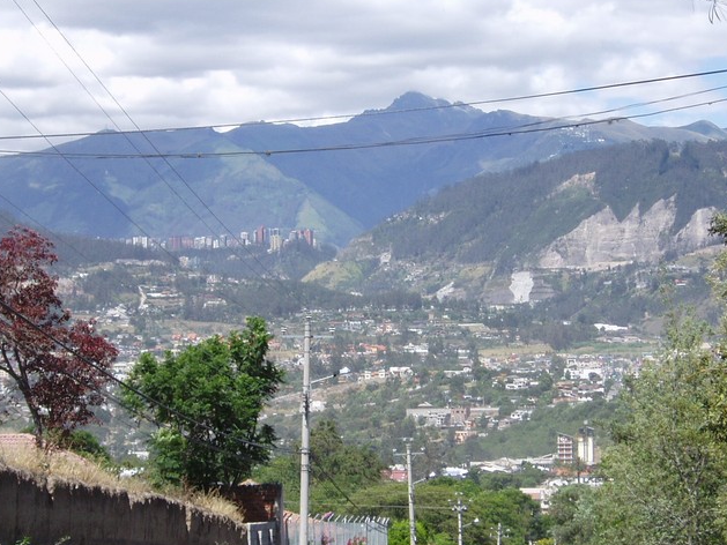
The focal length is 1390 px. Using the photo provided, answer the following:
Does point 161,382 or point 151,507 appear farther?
point 161,382

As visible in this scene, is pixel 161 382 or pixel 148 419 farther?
pixel 161 382

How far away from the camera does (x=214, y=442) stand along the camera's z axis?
42170 millimetres

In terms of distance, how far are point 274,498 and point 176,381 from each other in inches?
181

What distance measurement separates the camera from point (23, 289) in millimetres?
30680

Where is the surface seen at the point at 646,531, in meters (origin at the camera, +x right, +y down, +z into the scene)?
(6.43, 5.89, 31.51)

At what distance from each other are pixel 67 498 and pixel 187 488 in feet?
60.1

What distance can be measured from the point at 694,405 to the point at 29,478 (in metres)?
11.7

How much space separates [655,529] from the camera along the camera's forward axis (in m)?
31.3

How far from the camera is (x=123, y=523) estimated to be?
84.6ft

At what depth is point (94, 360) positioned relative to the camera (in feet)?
100

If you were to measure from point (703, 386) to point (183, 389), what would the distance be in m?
19.0

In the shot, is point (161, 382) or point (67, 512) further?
point (161, 382)

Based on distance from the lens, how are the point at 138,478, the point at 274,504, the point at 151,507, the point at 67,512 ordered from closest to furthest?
the point at 67,512 → the point at 151,507 → the point at 138,478 → the point at 274,504

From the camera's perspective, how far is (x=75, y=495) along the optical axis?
76.8 ft

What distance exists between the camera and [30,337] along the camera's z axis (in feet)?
99.8

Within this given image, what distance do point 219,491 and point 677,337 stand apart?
53.1 ft

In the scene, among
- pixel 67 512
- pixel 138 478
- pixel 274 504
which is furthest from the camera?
pixel 274 504

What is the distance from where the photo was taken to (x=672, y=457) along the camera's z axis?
30.8 metres

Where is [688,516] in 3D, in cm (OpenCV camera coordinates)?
(728, 548, 3113)

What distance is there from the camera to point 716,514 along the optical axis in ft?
95.0

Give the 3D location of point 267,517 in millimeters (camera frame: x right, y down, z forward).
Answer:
(-2867, 7337, 41274)

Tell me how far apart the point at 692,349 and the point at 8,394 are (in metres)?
17.1
